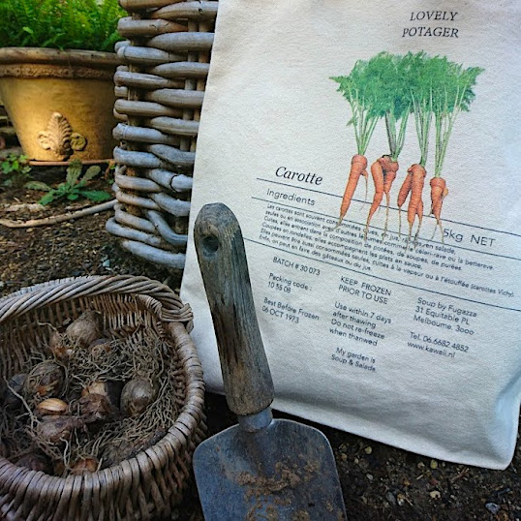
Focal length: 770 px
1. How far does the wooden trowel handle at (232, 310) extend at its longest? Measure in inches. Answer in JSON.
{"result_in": 4.7}
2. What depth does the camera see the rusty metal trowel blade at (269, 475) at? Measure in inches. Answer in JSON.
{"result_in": 17.9}
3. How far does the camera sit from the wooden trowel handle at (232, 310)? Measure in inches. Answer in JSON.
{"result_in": 17.0}
